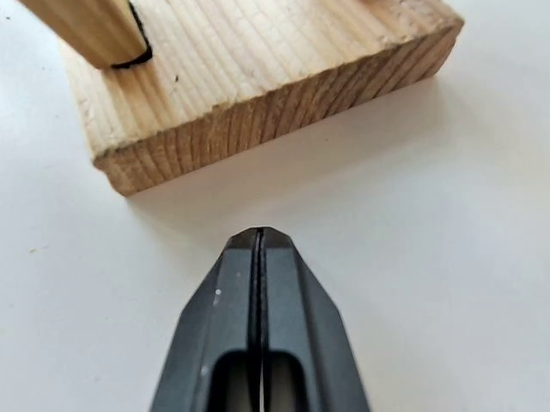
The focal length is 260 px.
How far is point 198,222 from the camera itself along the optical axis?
0.099 meters

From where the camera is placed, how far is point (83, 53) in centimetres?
7.9

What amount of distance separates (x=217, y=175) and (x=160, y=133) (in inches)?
1.17

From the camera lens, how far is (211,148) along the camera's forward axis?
0.098 metres

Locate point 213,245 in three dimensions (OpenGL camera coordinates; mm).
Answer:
(-20, -9, -96)

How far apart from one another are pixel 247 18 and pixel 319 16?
1.06 inches

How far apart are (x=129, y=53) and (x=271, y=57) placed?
0.154 ft

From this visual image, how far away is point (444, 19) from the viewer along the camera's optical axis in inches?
3.82

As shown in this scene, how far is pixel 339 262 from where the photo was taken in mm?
94

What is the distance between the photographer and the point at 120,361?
8.2 centimetres

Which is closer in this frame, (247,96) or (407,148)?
(247,96)

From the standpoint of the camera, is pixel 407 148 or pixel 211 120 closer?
pixel 211 120

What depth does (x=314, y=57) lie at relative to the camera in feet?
0.297

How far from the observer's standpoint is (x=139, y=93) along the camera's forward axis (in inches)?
3.32

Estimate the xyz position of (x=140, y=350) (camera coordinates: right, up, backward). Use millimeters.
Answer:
(-40, -41, -82)

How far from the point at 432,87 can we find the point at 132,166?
0.135m

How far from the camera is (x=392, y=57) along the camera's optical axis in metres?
0.098

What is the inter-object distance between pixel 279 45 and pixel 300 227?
0.065 m

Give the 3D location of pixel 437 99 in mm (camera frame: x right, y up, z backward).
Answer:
(78, 56, -119)

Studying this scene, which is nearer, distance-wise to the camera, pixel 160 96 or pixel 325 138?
pixel 160 96
